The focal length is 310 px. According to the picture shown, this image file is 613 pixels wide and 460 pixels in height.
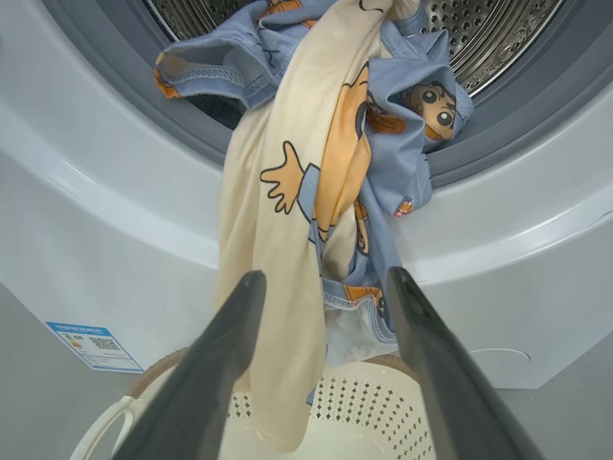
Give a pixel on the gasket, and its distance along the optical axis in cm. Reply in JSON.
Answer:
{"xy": [501, 127], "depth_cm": 17.2}

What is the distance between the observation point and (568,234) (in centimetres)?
19.6

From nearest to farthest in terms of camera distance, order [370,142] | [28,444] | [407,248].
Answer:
[370,142] → [407,248] → [28,444]

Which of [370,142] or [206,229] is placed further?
[206,229]

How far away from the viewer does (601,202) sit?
0.182m

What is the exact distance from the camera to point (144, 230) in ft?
0.760

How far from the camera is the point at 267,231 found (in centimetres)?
17.1

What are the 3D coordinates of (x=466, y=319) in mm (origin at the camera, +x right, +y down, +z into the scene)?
(143, 80, 268)

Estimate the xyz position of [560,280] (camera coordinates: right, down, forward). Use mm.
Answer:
(199, 40, 225)

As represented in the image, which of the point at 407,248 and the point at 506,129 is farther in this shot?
the point at 407,248

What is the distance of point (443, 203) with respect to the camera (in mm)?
206

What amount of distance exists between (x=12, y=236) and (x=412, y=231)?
0.289 meters

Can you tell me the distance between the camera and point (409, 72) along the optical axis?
0.157 metres

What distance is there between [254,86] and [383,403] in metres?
0.319

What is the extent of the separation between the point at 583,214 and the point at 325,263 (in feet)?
0.577

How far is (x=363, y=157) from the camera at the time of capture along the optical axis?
0.527ft

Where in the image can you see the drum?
(501,38)

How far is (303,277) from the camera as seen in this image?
0.177 metres

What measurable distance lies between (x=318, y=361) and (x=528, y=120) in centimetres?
19.2
